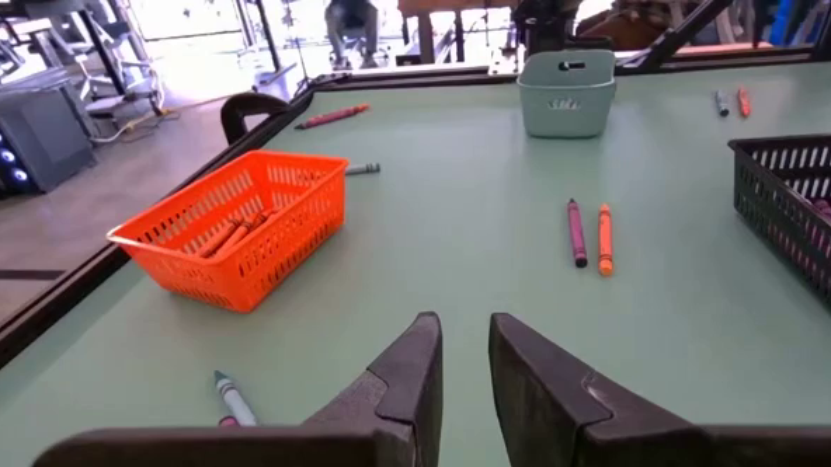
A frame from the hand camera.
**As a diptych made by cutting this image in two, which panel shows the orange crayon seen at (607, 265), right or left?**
right

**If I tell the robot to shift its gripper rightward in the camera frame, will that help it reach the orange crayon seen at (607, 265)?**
yes

